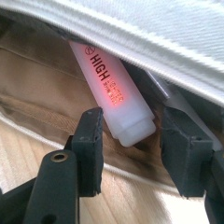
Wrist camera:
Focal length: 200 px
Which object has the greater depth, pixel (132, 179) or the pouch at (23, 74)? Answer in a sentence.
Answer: Of pixel (132, 179) and the pouch at (23, 74), the camera is farther from the pouch at (23, 74).
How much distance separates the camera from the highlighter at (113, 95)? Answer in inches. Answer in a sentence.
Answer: In this image, the depth of the highlighter at (113, 95) is roughly 3.8 inches.
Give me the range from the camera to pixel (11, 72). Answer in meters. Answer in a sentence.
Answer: Pixel (11, 72) appears at a camera distance of 0.139 meters.
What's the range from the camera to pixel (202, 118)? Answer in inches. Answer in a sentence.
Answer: Pixel (202, 118) is at a depth of 5.1 inches.
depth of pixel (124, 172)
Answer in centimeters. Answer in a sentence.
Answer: Pixel (124, 172) has a depth from the camera of 11.8 centimeters.
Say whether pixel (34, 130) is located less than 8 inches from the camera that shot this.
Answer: yes
